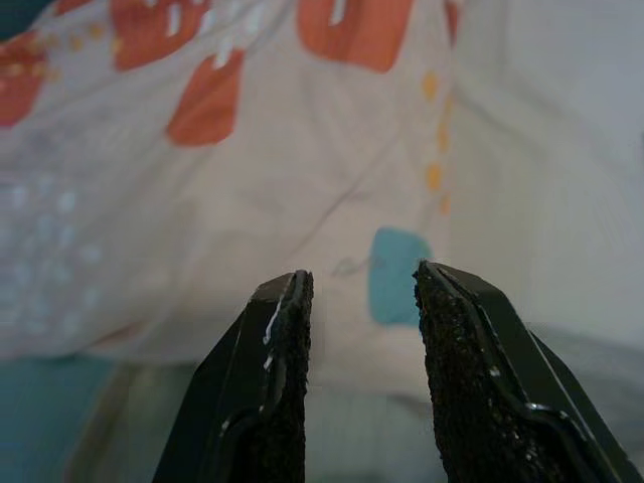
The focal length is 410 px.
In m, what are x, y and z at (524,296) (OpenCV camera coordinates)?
(0.146, 0.040, 0.297)

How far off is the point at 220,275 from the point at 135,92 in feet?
0.382

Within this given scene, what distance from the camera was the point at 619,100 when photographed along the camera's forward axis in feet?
1.162

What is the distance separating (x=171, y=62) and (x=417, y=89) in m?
0.138

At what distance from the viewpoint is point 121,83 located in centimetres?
23.2

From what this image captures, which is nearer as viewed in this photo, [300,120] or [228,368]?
[228,368]

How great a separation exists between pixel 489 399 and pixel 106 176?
0.752 feet

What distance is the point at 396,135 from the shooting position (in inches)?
8.57

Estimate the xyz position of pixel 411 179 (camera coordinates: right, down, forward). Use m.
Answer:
(0.047, -0.034, 0.224)

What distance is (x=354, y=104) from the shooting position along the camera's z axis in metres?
0.208

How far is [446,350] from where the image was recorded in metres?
0.085

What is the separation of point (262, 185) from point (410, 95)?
0.311ft

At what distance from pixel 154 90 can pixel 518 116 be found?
30.3cm

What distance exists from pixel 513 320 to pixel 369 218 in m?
0.146

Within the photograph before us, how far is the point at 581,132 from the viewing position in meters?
0.344

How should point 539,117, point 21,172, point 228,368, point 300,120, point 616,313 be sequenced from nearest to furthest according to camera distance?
point 228,368 → point 300,120 → point 21,172 → point 616,313 → point 539,117

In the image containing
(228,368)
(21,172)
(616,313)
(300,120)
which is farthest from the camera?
(616,313)

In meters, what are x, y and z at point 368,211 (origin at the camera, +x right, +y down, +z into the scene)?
(0.023, -0.016, 0.214)

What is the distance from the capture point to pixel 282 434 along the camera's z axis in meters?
0.069

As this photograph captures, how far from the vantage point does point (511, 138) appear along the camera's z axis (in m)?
0.353

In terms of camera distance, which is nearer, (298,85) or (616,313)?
(298,85)

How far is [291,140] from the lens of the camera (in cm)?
20.8

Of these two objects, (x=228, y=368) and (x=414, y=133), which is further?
(x=414, y=133)
